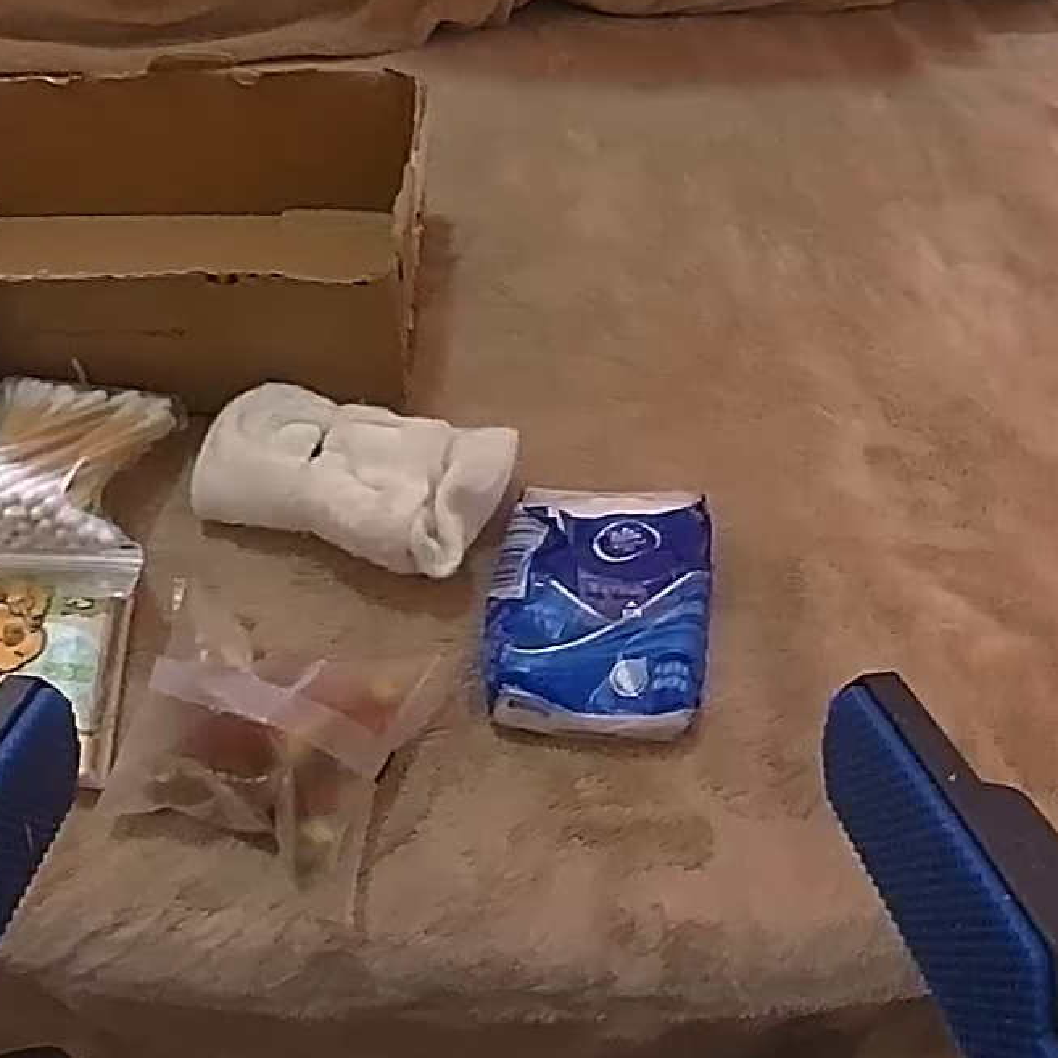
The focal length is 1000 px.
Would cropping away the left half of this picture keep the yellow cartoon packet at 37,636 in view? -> No.
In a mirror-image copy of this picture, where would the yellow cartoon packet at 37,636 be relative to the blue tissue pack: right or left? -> Right.
